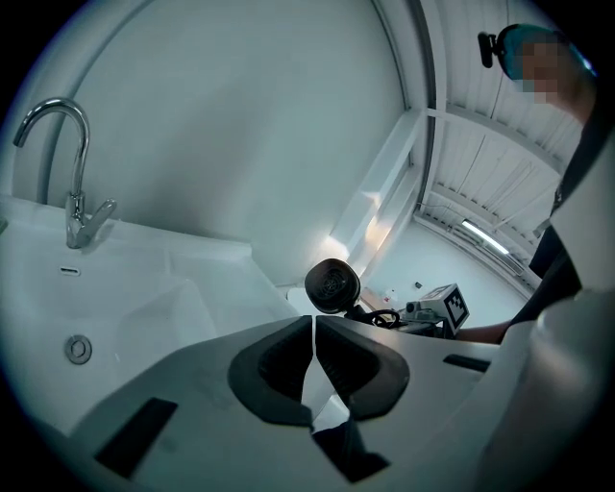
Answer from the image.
distance from camera to the dryer near [332, 284] (centimetres)?
Answer:
Somewhere near 17.6 cm.
Tell me the distance from the camera to the spot at [360, 199]. Use centimetres.
Answer:
That's 112.0 cm.
What's the z-distance of the spot at [222, 168] from the camera (centimetres)?
Answer:
About 42.0 cm.
How far does the spot at [304, 122] lie from the point of view of this shot (centimetres)?
Answer:
The depth is 51.6 cm.
Am I right that the spot at [220, 263] is closer to the camera than the spot at [399, 135], or not? True or false?
Answer:
True.
Where along the depth axis is the spot at [369, 253], counting from the camera (centimetres)?
Answer:
Approximately 198.3 cm.
Find the depth of the spot at [222, 148]. Use centimetres.
Answer:
Somewhere near 38.2 cm.
